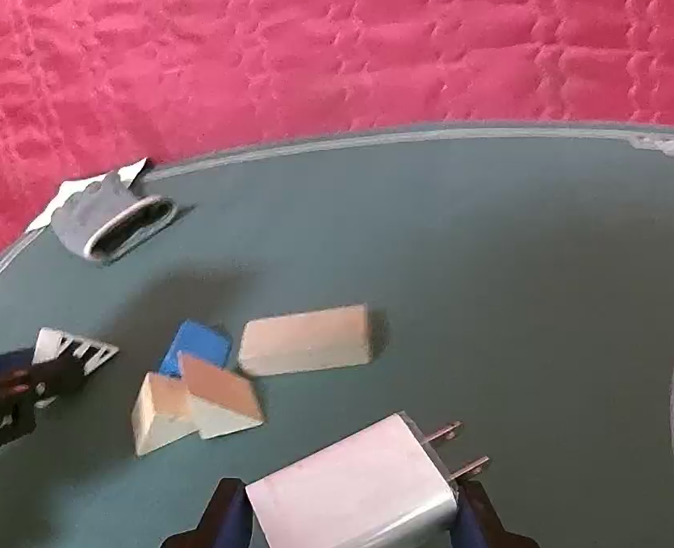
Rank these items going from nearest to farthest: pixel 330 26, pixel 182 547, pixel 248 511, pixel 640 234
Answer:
pixel 182 547
pixel 248 511
pixel 640 234
pixel 330 26

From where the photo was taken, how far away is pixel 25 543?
16.6 cm

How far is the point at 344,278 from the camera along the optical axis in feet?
0.93

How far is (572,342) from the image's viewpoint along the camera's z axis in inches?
8.13

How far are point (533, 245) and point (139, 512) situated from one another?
248mm

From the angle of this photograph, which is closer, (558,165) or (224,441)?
(224,441)

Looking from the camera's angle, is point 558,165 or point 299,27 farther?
point 299,27

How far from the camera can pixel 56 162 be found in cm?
60.1

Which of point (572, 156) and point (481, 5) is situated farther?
point (481, 5)

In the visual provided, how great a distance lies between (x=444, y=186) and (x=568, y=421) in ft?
0.73

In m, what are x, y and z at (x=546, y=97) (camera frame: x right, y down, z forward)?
(0.209, -0.188, 0.457)

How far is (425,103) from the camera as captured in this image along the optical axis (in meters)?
0.49

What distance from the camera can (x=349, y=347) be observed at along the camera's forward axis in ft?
0.71

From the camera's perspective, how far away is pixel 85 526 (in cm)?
17.1

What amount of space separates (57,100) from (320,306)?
0.52 metres

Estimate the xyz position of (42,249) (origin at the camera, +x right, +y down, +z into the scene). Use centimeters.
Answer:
(-30.7, -3.7, 45.8)

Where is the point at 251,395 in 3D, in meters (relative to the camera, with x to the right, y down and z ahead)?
(-0.038, 0.053, 0.214)

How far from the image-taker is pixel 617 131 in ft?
1.36

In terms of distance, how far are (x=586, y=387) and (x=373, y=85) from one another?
1.303 ft

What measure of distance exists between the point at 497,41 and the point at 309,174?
0.23 metres

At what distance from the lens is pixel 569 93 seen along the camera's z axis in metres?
0.45

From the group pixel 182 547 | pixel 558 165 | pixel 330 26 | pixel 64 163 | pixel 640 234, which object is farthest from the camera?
pixel 64 163

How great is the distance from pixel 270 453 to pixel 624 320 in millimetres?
175
